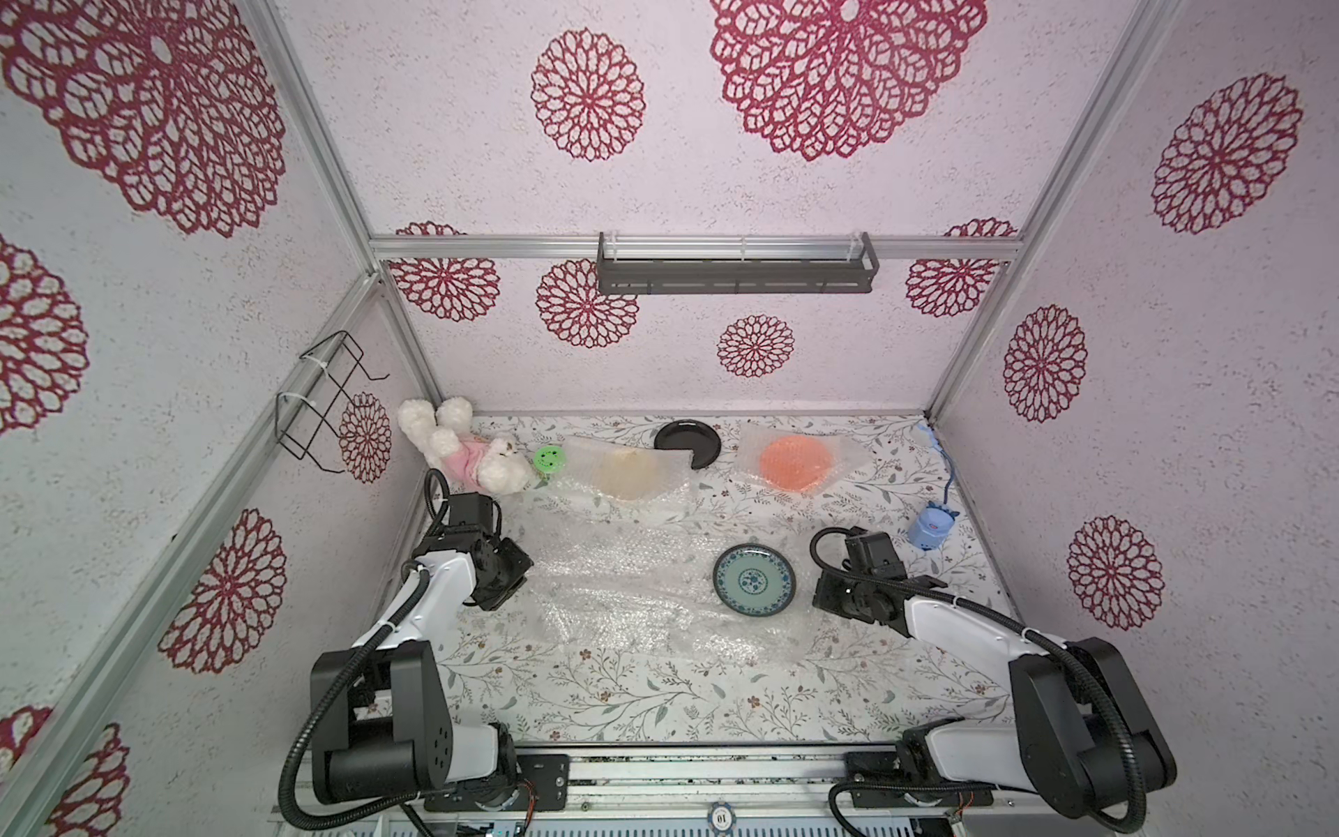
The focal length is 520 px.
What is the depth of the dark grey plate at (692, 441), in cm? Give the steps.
Physical size ≈ 14.1 cm
Edges: (664, 427), (720, 455)
Apparent size = √((720 - 664)² + (455 - 427)²) = 63 px
Depth = focal length · physical size / apparent size = 520 · 14.1 / 63 = 116.4 cm
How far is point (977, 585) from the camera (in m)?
0.960
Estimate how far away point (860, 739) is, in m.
0.796
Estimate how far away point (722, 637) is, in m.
0.870
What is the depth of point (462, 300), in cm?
104.3
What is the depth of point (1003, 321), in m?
1.034
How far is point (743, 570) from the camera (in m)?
0.971
